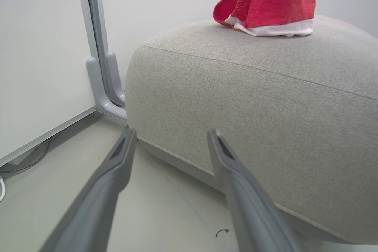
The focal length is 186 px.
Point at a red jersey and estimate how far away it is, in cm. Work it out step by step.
Location: (268, 10)
Endpoints: (213, 13), (314, 13)
Size in pixels = 314 − 213 = 101 px
Physical size ≈ 17.0 cm
Distance from the camera = focal length × physical size ÷ size in pixels = 186 × 17.0 ÷ 101 = 31.3 cm
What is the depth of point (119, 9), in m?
0.597
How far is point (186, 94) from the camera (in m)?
0.325
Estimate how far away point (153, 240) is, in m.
0.382
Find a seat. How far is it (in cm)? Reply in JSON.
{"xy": [275, 116], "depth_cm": 25.9}
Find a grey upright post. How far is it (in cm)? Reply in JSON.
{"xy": [102, 78], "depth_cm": 62.7}
